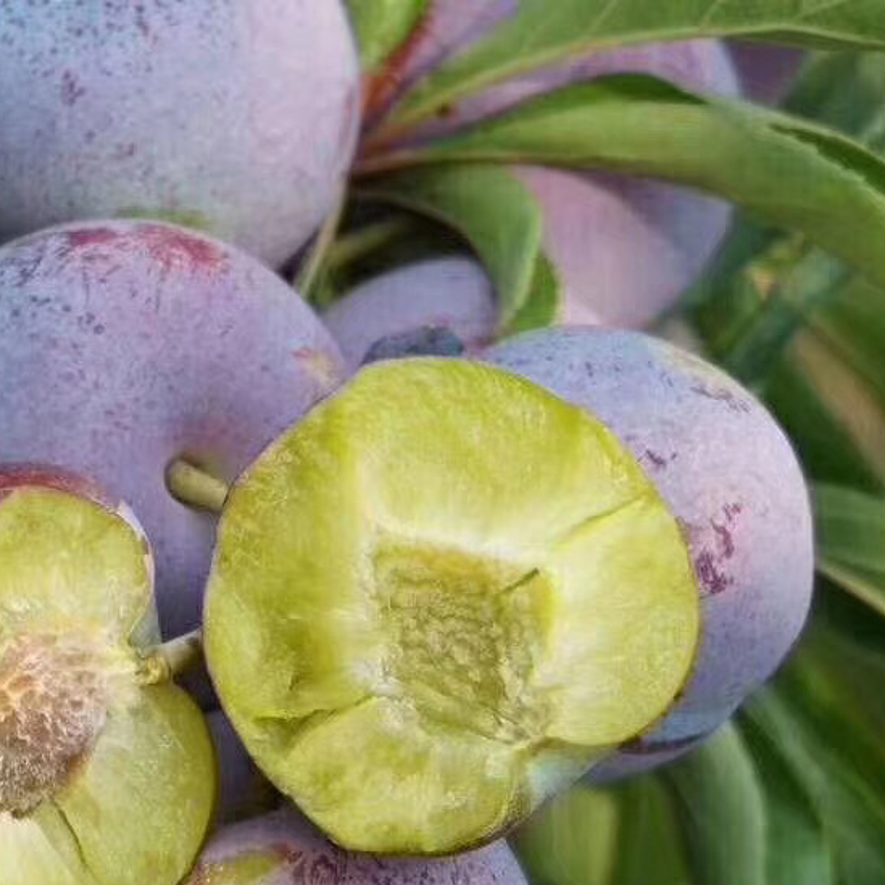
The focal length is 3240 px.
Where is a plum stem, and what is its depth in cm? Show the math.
Position in the image: (319, 250)
Opposite edges: (300, 295), (345, 191)
Span in the image = √((345 - 300)² + (295 - 191)²) = 113 px
True span ≈ 1.3 cm
Depth = focal length · true span / span in the image = 3240 · 1.3 / 113 = 37.3 cm
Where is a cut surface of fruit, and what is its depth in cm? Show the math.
Position in the image: (442, 605)
Opposite edges: (263, 769), (616, 440)
Span in the image = √((616 - 263)² + (769 - 440)²) = 483 px
True span ≈ 4.4 cm
Depth = focal length · true span / span in the image = 3240 · 4.4 / 483 = 29.5 cm
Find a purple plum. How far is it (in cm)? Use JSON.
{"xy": [95, 376], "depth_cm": 32.2}
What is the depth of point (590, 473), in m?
0.30
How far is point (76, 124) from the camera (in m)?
0.35
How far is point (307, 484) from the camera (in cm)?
29.4
